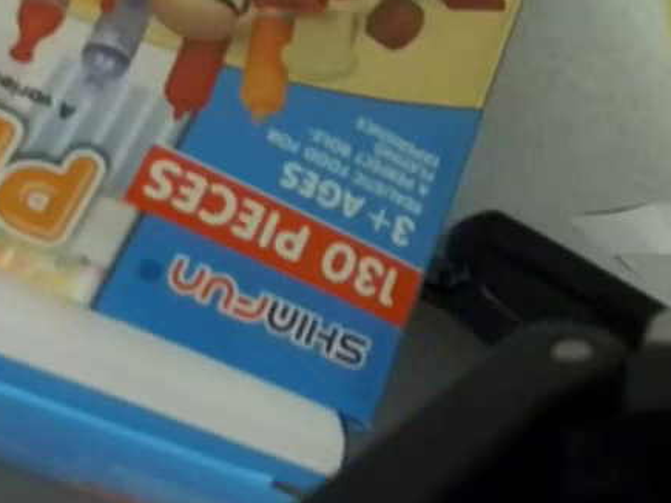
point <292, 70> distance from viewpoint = 28 cm
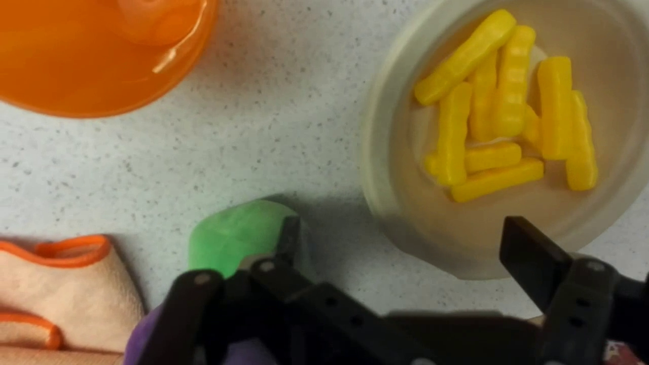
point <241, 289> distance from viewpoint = 11 cm
